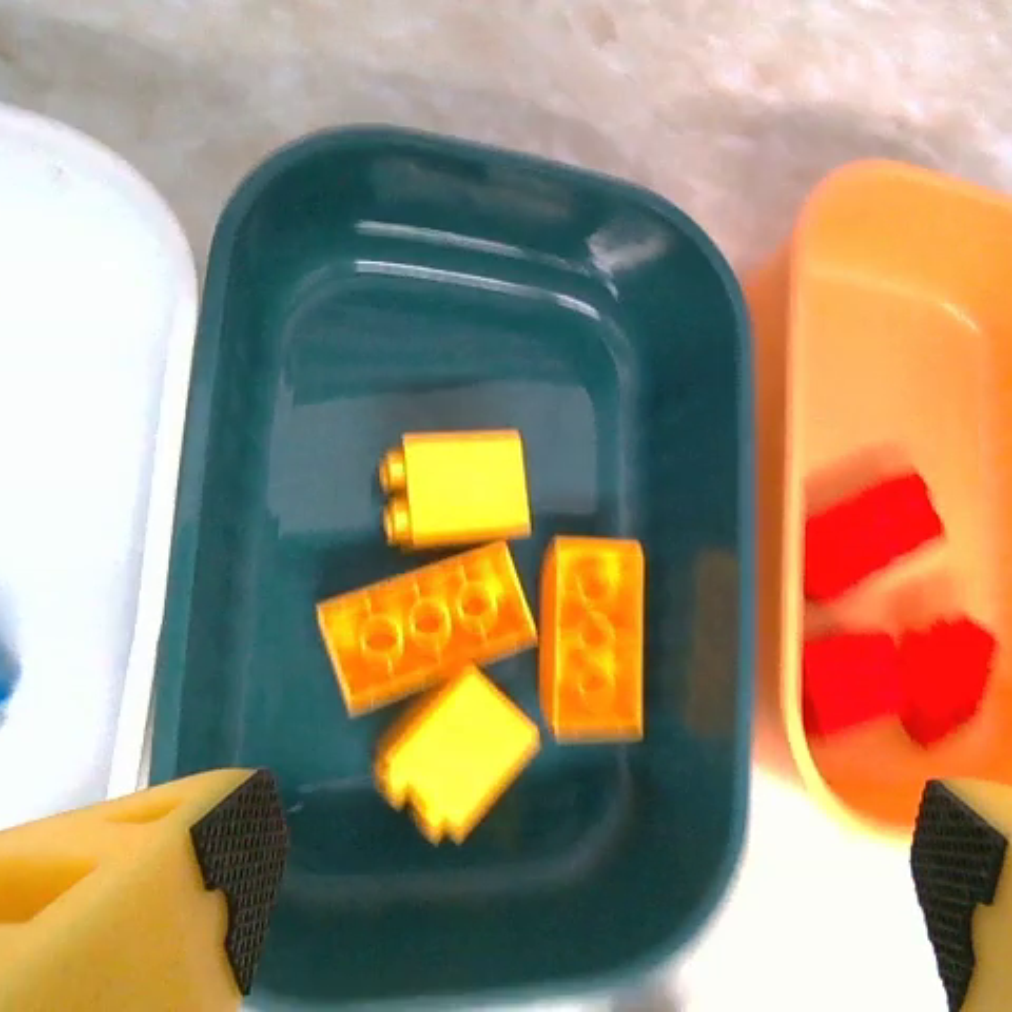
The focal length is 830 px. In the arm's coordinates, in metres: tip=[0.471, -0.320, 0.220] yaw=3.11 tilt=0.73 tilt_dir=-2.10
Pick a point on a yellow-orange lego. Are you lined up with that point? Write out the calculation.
Yellow-orange lego: pixel (407, 631)
Spot straight below the gripper: (363, 710)
Gap right in the image ≈ 0.010 m
Gap up in the image ≈ 0.025 m
Image right, in the arm's axes = (cos(yaw), sin(yaw)) = (cos(3.11), sin(3.11)) = (-1.000, 0.032)
Image up, in the arm's axes = (-sin(yaw), cos(yaw)) = (-0.032, -1.000)
Move = gap right × image right + gap up × image up = 0.010 × (-1.000, 0.032) + 0.025 × (-0.032, -1.000) = (-0.011, -0.025) m
Target = tip + move = (0.471, -0.320) + (-0.011, -0.025) = (0.460, -0.345) m
Distance to move = √((-0.011)² + (-0.025)²) = 0.027 m
Lined up (within 0.02 m)? 0.027 ≥ 0.02, so no
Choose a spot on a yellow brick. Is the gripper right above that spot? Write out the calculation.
Yellow brick: pixel (454, 753)
Spot straight below the gripper: (363, 710)
Gap right in the image ≈ 0.023 m
Gap up in the image ≈ -0.011 m
Image right, in the arm's axes = (cos(yaw), sin(yaw)) = (cos(3.11), sin(3.11)) = (-1.000, 0.032)
Image up, in the arm's axes = (-sin(yaw), cos(yaw)) = (-0.032, -1.000)
Move = gap right × image right + gap up × image up = 0.023 × (-1.000, 0.032) + (-0.011) × (-0.032, -1.000) = (-0.023, 0.012) m
Target = tip + move = (0.471, -0.320) + (-0.023, 0.012) = (0.448, -0.308) m
Distance to move = √((-0.023)² + 0.012²) = 0.026 m
Lined up (within 0.02 m)? 0.026 ≥ 0.02, so no
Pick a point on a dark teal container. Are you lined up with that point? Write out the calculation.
Dark teal container: pixel (407, 283)
Spot straight below the gripper: (363, 710)
Gap right in the image ≈ 0.007 m
Gap up in the image ≈ 0.149 m
Image right, in the arm's axes = (cos(yaw), sin(yaw)) = (cos(3.11), sin(3.11)) = (-1.000, 0.032)
Image up, in the arm's axes = (-sin(yaw), cos(yaw)) = (-0.032, -1.000)
Move = gap right × image right + gap up × image up = 0.007 × (-1.000, 0.032) + 0.149 × (-0.032, -1.000) = (-0.012, -0.149) m
Target = tip + move = (0.471, -0.320) + (-0.012, -0.149) = (0.459, -0.469) m
Distance to move = √((-0.012)² + (-0.149)²) = 0.149 m
Lined up (within 0.02 m)? 0.149 ≥ 0.02, so no
